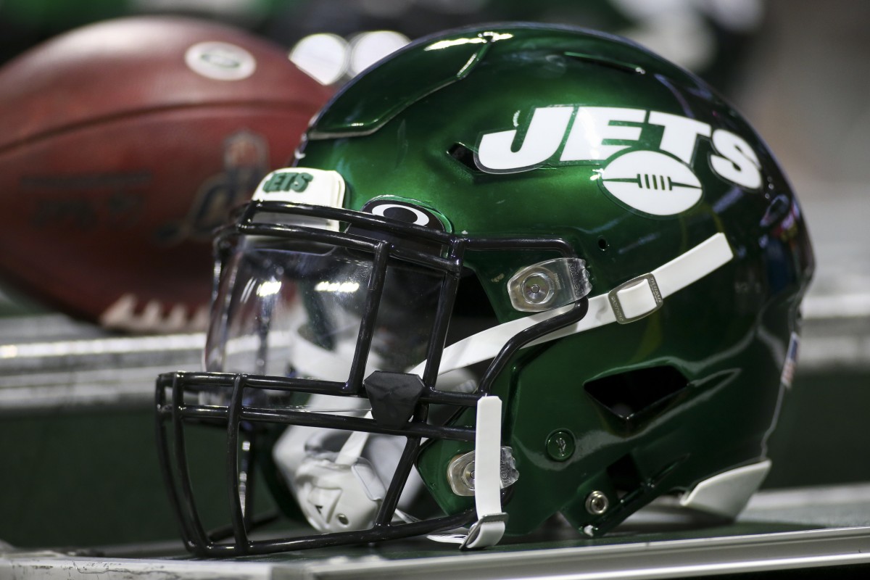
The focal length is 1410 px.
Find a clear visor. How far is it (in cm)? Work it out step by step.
Location: (315, 312)
Edge pixels: (214, 312), (433, 312)
Apparent span = 433 - 214 = 219 px
Physical span: about 10.3 cm
Distance = focal length * physical span / apparent span = 1410 * 10.3 / 219 = 66.3 cm
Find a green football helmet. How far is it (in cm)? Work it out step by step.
Location: (501, 300)
Edge pixels: (162, 431), (793, 196)
Apparent span = sqrt((793 - 162)^2 + (431 - 196)^2) = 673 px
Physical span: about 30.4 cm
Distance = focal length * physical span / apparent span = 1410 * 30.4 / 673 = 63.7 cm
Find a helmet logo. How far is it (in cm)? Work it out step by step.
Location: (626, 152)
Edge pixels: (482, 136), (758, 168)
Apparent span = sqrt((758 - 482)^2 + (168 - 136)^2) = 278 px
Physical span: about 12.6 cm
Distance = focal length * physical span / apparent span = 1410 * 12.6 / 278 = 63.9 cm
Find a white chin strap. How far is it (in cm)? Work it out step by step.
Location: (360, 483)
Edge pixels: (308, 515), (726, 243)
Apparent span = sqrt((726 - 308)^2 + (515 - 243)^2) = 499 px
Physical span: about 22.4 cm
Distance = focal length * physical span / apparent span = 1410 * 22.4 / 499 = 63.3 cm
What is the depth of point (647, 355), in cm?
63.1
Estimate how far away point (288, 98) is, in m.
0.87
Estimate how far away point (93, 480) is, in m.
0.82
